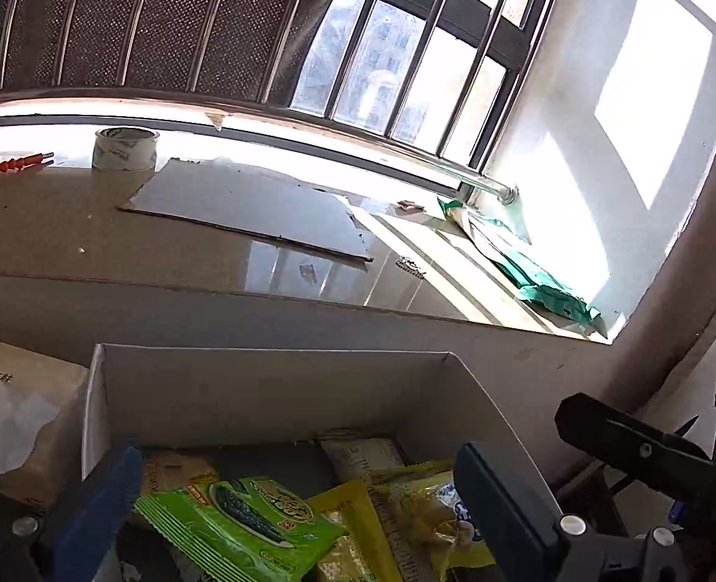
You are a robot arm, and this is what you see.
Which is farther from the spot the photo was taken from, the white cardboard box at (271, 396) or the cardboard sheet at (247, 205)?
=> the cardboard sheet
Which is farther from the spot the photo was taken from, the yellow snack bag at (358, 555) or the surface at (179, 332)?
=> the surface at (179, 332)
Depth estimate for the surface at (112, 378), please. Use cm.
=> about 19.9 cm
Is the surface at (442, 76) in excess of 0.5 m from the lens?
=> yes
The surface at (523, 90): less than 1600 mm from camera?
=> yes
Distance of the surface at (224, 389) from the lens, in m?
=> about 0.244 m
